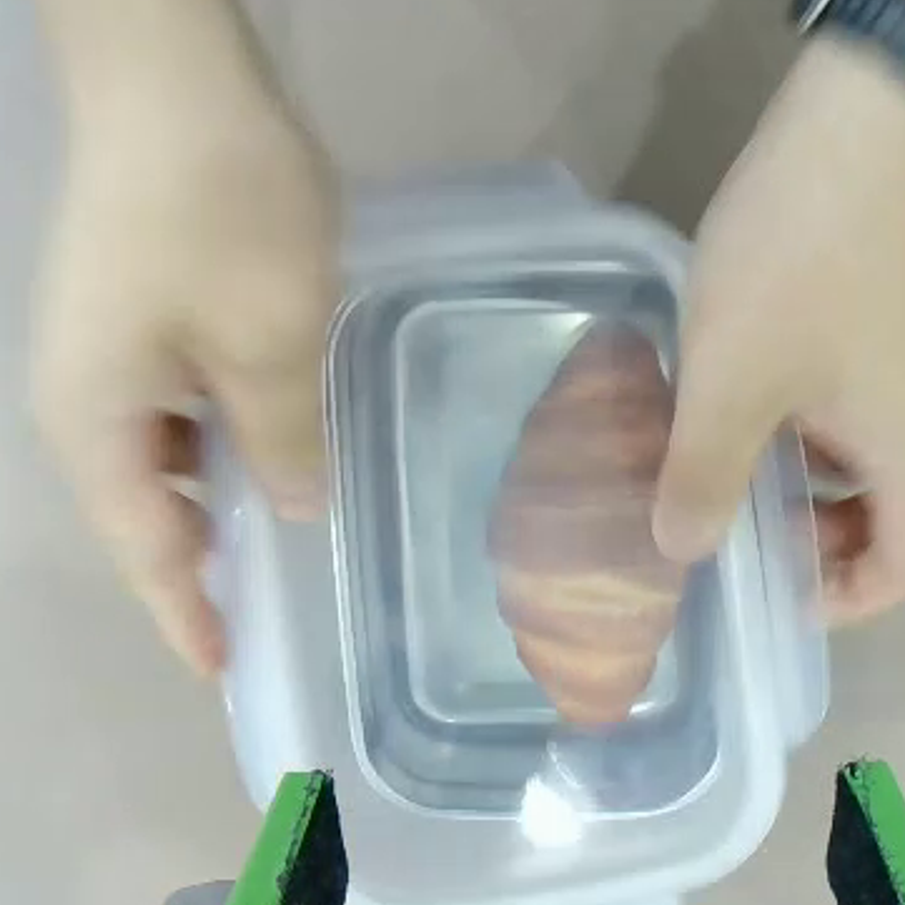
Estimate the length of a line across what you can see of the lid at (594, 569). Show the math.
Actual span ≈ 15.8 cm
Opposite edges: (224, 599), (814, 552)
Apparent span = √((814 - 224)² + (599 - 552)²) = 592 px
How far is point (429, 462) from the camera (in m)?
0.301
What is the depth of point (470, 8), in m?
0.286
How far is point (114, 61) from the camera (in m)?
0.147
